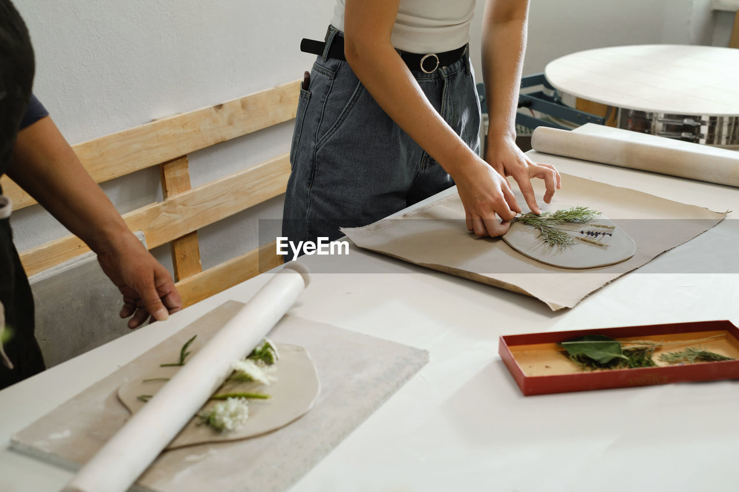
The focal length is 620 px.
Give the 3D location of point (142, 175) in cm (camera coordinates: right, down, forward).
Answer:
(-74, -23, 202)

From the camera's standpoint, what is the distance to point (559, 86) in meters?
2.09

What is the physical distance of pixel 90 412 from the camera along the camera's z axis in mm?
693

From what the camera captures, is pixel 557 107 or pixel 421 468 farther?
pixel 557 107

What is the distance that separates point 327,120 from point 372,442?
781mm

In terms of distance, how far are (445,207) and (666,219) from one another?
0.42 metres

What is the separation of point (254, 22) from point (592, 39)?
2034 millimetres

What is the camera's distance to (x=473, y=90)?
1403mm

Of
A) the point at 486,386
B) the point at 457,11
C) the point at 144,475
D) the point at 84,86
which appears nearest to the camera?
the point at 144,475

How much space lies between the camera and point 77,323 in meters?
1.59

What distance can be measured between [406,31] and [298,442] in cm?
86

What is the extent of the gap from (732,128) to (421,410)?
1.49 m

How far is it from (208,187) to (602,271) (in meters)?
1.55

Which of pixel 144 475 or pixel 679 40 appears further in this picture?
pixel 679 40

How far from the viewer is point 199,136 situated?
2121mm

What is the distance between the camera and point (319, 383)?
2.42ft

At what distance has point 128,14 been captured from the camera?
1841 mm

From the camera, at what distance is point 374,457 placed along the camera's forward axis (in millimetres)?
653

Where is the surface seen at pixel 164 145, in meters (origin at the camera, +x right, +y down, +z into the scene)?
(-0.66, -0.33, 2.00)

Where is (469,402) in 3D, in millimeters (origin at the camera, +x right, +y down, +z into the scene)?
(118, 185, 733)

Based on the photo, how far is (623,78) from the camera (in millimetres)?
2145

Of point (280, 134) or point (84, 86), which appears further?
point (280, 134)

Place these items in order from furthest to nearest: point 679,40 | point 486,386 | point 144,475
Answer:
point 679,40, point 486,386, point 144,475
